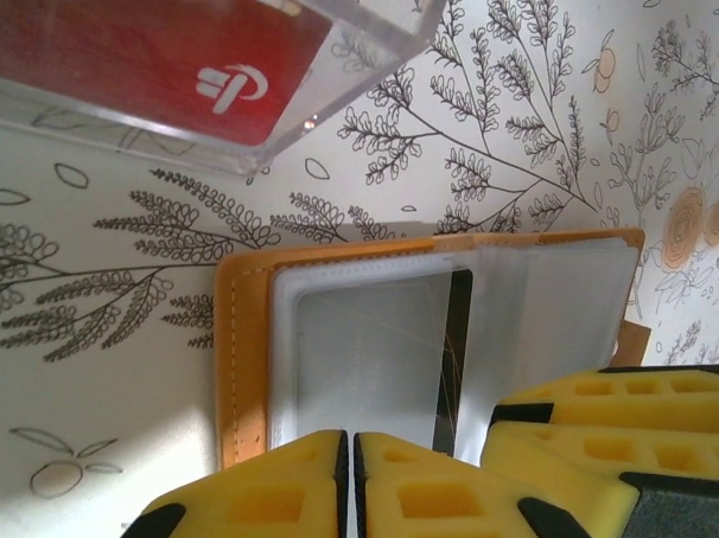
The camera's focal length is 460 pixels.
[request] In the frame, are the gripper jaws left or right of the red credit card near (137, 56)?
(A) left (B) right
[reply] B
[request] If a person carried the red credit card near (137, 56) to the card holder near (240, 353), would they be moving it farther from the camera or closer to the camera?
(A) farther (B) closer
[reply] A
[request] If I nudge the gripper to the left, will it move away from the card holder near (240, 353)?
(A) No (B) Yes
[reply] A
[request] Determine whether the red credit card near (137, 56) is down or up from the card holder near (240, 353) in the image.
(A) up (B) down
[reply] A
